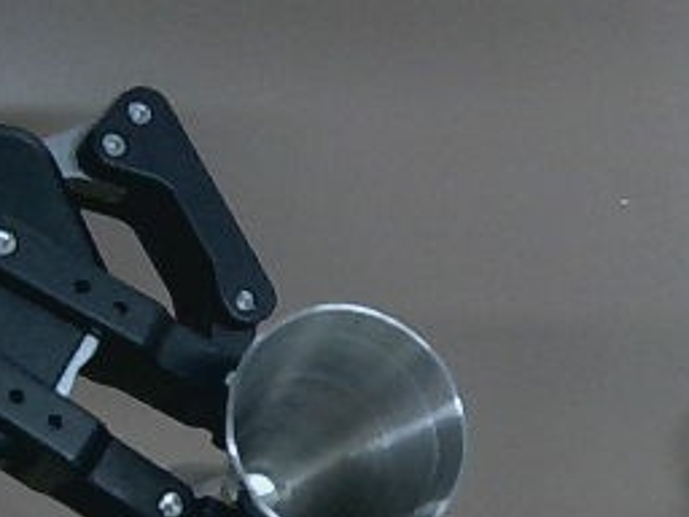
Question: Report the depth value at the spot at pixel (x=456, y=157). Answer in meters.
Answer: ~0.618 m

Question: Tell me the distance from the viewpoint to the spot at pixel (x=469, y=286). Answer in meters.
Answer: ~0.561 m

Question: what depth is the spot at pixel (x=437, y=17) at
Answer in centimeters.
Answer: ~69.1 cm

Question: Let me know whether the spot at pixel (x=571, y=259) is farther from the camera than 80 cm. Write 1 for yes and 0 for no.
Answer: 0

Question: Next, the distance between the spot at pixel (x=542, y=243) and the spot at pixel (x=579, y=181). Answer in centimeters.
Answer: ~4.6 cm

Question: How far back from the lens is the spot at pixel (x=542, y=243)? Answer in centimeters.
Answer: ~57.8 cm

